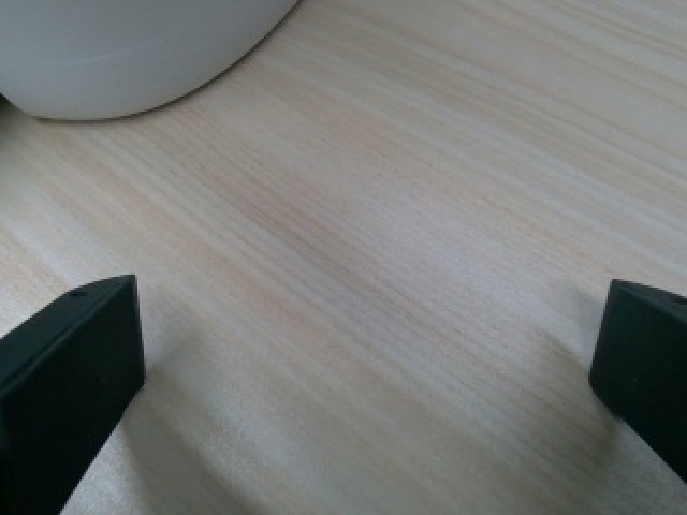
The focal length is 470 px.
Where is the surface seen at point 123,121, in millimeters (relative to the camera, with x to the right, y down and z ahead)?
(-60, -37, 124)

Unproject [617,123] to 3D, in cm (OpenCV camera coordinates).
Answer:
(7.6, -3.7, 13.3)

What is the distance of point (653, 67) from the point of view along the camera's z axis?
0.472 feet

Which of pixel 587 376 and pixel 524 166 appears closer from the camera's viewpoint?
pixel 587 376

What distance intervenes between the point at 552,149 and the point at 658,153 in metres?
0.03

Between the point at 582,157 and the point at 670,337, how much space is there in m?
0.07

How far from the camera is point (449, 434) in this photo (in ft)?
0.31

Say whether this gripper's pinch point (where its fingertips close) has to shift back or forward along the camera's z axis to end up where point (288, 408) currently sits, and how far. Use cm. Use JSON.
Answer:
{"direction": "back", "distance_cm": 1.9}

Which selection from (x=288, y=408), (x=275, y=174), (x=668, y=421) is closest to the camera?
(x=668, y=421)

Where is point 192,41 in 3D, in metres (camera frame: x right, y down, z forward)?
(-0.038, -0.054, 0.114)

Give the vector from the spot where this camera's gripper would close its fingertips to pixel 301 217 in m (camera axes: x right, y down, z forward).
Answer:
(-0.013, -0.016, 0.001)

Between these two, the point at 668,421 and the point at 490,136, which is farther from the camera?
the point at 490,136

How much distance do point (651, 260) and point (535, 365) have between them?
4.1 centimetres

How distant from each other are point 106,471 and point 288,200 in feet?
0.23

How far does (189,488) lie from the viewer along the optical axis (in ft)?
0.28

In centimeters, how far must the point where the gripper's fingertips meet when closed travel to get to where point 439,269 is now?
2.0

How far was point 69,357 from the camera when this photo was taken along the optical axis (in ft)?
0.20

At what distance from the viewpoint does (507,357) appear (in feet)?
0.33

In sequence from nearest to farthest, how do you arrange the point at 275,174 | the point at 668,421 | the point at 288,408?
1. the point at 668,421
2. the point at 288,408
3. the point at 275,174

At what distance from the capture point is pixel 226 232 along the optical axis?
11.1cm

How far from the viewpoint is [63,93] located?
108 mm

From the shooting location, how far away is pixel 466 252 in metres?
0.11

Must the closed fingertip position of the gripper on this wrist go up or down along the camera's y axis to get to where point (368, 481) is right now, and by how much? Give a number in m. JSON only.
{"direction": "down", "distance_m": 0.036}

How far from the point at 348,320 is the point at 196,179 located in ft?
0.17

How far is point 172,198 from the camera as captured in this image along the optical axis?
0.374 feet

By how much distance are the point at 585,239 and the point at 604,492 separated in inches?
2.19

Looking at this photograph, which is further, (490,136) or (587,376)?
(490,136)
